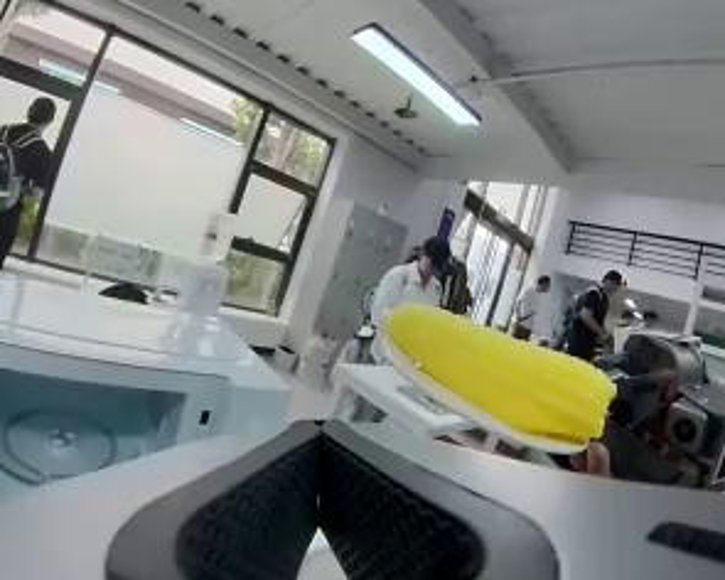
Prompt: How far away does pixel (x=536, y=232) sit from the point where this was shot? (Unit: m) Answer in JSON.
Response: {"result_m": 6.25}

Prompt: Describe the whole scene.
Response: The tilted view shows a bright indoor room with large windows, a ceiling light and several people standing in the background. A yellow corn cob rests on a pale dish near the center, and an open light blue appliance resembling a microwave is on the left. Dark, textured gripper fingers fill the bottom of the view.

Prompt: Estimate depth: pixel (x=57, y=352). (Unit: m) Answer in JSON.
Response: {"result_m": 0.34}

Prompt: which one is more distant pixel (x=212, y=251) or the corn at (x=500, y=369)
Answer in JSON.
Response: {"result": "pixel (x=212, y=251)"}

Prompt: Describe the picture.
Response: A yellow corn cob on a pale dish is seen in front of a gripper, with a light blue microwave-like appliance to the left and several people in the room behind.

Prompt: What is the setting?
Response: A workshop or lab-like room

Prompt: Depth estimate for the microwave at (x=82, y=396), please. (Unit: m) Answer in JSON.
Response: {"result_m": 0.55}

